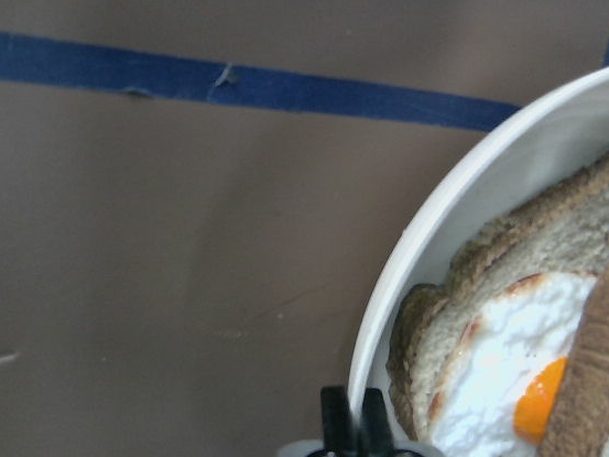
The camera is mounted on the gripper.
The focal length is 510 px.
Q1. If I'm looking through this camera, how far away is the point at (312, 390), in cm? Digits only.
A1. 19.1

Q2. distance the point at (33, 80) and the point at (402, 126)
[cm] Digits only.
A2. 11.0

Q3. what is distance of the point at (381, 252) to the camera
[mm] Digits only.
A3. 186

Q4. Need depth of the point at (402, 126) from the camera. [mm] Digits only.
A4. 174

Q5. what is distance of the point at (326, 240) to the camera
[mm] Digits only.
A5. 173

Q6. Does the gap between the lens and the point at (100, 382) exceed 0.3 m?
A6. No.

